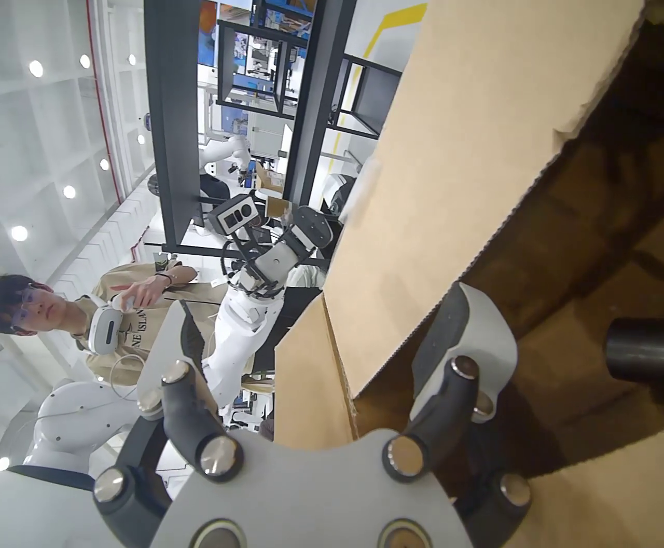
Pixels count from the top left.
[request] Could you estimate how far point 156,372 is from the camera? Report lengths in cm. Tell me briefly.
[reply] I'd estimate 8.0 cm.
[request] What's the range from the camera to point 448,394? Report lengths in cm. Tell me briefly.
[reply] 6.4 cm from the camera.
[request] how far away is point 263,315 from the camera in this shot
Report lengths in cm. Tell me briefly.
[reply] Approximately 46.3 cm.
